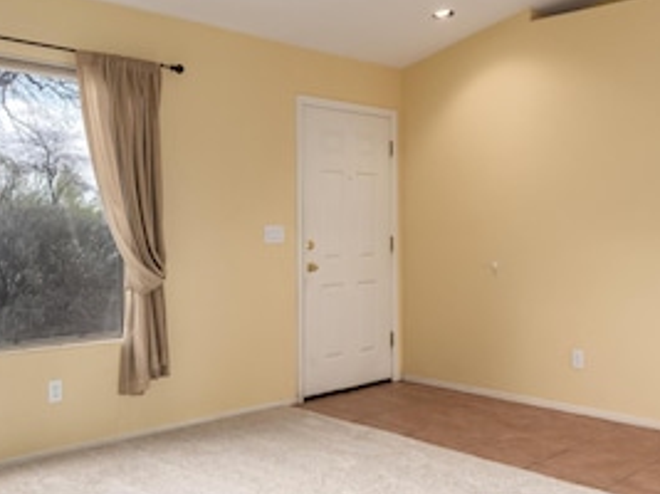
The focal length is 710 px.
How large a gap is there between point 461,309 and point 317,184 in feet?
4.93

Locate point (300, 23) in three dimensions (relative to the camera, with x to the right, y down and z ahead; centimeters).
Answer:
(-21, -155, 486)

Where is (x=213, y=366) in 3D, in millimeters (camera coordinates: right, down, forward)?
(-790, 806, 4798)

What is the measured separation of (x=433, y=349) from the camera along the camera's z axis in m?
5.81

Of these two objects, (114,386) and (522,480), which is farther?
(114,386)

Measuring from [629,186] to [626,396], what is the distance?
1.37 m

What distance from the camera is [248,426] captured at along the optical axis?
4645mm

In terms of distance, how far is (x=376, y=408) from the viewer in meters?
5.11

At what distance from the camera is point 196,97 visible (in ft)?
15.2

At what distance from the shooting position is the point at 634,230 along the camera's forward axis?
15.1 feet

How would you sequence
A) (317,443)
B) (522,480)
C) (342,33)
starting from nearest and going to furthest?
1. (522,480)
2. (317,443)
3. (342,33)

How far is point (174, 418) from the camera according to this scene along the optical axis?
15.0ft

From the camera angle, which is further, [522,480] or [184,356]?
[184,356]

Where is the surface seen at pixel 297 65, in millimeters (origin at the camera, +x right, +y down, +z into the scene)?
(-244, -1357, 5244)

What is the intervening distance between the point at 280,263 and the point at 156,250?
3.62ft

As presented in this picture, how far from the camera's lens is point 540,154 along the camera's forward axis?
199 inches

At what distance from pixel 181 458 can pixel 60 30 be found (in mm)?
2530

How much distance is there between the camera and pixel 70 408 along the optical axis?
409 centimetres

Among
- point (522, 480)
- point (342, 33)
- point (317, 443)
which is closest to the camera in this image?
point (522, 480)

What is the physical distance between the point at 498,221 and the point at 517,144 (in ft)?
1.91

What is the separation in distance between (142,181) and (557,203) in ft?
9.25

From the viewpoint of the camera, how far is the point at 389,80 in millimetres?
5919

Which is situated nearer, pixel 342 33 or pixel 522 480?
pixel 522 480
